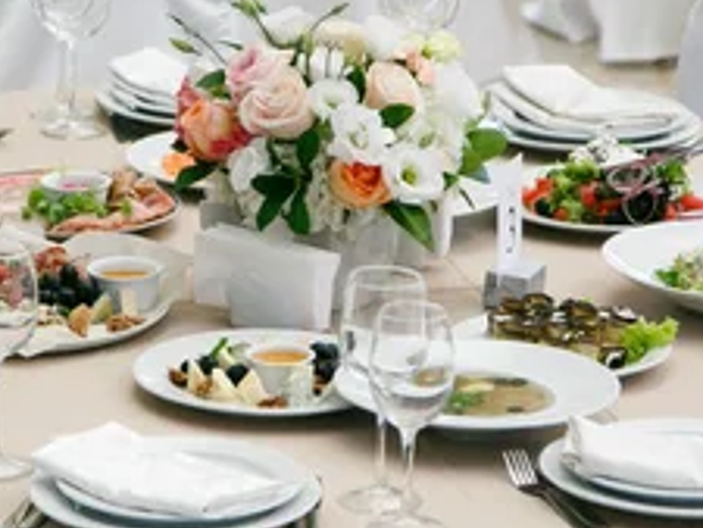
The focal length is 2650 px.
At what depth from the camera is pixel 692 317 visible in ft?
9.06

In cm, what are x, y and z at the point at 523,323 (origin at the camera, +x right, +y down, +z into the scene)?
(17, 6, 264)

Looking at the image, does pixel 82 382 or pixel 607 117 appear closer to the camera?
pixel 82 382

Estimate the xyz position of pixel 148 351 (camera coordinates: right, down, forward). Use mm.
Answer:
(-199, 86, 2583)

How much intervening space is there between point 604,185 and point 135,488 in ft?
3.33

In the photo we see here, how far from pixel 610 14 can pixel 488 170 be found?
3680mm

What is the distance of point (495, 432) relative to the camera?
2.41m

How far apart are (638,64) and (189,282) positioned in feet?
13.2

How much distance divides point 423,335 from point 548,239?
0.91 metres

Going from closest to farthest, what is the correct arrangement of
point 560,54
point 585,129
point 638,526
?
1. point 638,526
2. point 585,129
3. point 560,54

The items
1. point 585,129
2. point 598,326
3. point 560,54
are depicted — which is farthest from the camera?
point 560,54

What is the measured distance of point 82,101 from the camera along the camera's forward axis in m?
3.52

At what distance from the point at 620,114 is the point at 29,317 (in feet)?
4.12

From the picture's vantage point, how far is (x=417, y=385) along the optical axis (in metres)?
2.14

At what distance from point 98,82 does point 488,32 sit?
6.99ft

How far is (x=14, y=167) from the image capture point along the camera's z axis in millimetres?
3232

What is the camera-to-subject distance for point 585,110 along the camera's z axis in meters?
3.31

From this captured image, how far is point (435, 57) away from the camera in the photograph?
2709mm

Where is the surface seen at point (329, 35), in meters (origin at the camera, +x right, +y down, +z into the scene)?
(-0.02, -0.23, 2.65)

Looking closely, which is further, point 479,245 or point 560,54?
point 560,54

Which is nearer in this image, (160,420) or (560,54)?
(160,420)

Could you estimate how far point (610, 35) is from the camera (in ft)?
21.9

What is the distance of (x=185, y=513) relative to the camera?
7.07 ft
